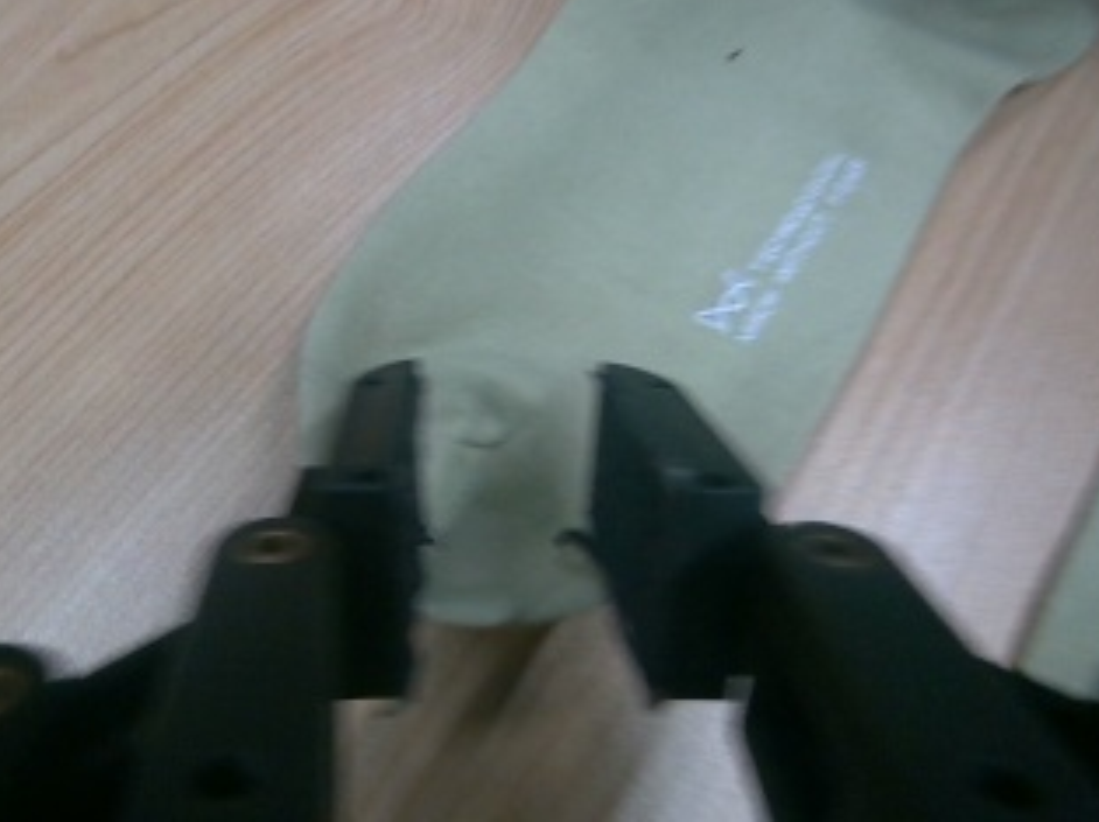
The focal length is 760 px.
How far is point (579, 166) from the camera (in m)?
0.142
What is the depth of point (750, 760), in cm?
7.1
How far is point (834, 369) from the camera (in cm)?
12.6
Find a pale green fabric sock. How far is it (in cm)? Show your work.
Position in the image: (656, 222)
Opposite edges: (485, 109), (849, 364)
Span in the image = √((849 - 485)² + (364 - 109)²) = 444 px
Actual span ≈ 8.0 cm
Depth = focal length × actual span / span in the image = 760 × 8.0 / 444 = 13.7 cm
